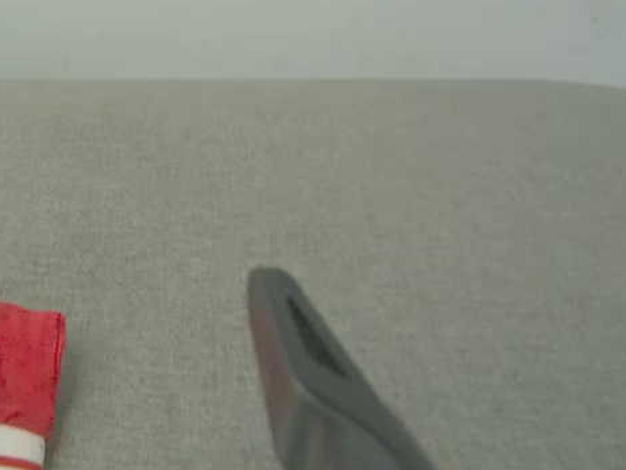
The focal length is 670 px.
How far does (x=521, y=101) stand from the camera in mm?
480

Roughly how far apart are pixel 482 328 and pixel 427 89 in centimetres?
22.6

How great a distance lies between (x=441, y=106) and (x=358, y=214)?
0.476ft

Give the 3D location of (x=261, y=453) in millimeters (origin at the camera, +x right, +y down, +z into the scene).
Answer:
(-18, 77, 237)

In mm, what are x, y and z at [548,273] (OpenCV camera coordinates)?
(102, 18, 340)

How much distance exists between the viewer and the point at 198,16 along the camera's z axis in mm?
601

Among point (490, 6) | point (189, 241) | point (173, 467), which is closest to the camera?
point (173, 467)

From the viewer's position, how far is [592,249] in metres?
0.358

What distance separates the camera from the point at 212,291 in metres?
0.293

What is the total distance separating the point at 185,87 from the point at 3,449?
0.315 meters

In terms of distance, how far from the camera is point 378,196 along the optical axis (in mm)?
368

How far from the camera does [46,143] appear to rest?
1.215 feet

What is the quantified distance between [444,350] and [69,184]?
0.652ft

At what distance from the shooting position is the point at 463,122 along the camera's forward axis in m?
0.448

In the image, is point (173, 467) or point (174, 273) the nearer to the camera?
point (173, 467)

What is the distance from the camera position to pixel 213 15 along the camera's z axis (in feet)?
1.982

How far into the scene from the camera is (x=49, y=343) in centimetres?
22.5

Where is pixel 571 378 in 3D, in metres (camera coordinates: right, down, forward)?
(0.096, 0.056, 0.291)

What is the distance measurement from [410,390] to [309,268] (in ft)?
0.239

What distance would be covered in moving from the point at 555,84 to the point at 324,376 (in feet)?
1.644

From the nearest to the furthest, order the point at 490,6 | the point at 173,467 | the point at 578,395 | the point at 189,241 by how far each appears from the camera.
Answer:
the point at 173,467, the point at 578,395, the point at 189,241, the point at 490,6

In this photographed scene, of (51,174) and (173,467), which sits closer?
(173,467)

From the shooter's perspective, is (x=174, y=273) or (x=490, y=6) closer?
(x=174, y=273)
